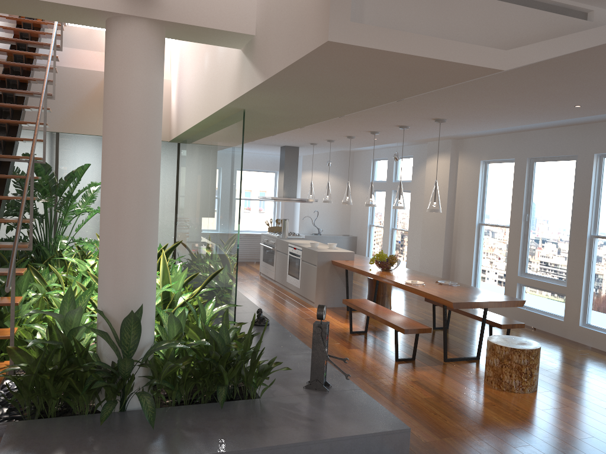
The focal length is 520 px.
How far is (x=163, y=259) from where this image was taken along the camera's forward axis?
163 inches

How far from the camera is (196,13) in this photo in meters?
2.97

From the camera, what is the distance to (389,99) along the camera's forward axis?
3.23m

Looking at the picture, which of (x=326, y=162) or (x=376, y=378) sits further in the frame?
(x=326, y=162)

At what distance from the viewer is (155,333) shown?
376cm

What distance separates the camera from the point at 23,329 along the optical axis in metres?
3.56

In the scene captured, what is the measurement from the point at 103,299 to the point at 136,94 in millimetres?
1172

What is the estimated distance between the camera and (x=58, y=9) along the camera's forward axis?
2.82 m

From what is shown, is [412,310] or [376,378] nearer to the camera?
[376,378]

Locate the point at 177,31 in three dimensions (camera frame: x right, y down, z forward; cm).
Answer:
(-74, -116, 310)

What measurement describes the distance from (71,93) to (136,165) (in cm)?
443

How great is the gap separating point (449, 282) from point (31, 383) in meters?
4.54

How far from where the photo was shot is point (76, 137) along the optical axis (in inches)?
267

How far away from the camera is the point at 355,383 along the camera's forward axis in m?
4.67

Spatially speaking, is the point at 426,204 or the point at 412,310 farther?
the point at 426,204

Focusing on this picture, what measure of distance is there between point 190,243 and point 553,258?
187 inches

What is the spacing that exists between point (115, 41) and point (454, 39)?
180 cm

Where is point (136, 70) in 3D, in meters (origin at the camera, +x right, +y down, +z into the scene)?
(-0.92, -0.86, 2.89)

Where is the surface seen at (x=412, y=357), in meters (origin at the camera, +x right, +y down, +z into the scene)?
(1.13, 1.35, 5.44)

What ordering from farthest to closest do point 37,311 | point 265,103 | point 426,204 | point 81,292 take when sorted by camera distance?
point 426,204
point 81,292
point 265,103
point 37,311

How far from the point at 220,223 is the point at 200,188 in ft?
3.70

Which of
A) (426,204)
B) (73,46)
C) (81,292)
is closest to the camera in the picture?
(81,292)

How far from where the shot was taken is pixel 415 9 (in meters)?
2.35
